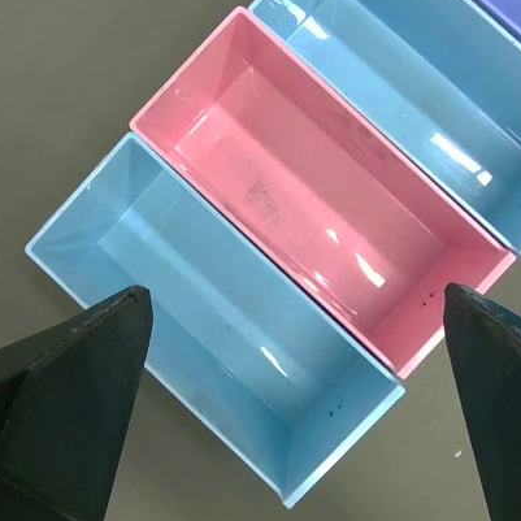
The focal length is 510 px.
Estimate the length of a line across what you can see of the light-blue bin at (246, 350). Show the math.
Actual span ≈ 16.7 cm
Edge pixels: (79, 187), (347, 448)
Span in pixels = √((347 - 79)² + (448 - 187)²) = 374 px
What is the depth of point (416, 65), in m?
0.297
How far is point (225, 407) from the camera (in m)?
0.251
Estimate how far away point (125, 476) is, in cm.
29.7
